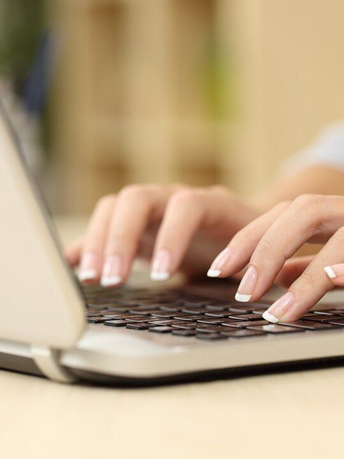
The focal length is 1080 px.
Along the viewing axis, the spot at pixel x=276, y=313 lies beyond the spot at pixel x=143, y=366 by 6.9 centimetres.
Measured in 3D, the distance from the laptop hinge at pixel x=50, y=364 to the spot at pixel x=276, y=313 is 11.8 centimetres.
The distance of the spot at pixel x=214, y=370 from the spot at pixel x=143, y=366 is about 3.2 centimetres.
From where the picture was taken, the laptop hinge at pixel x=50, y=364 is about 45.5 centimetres away.
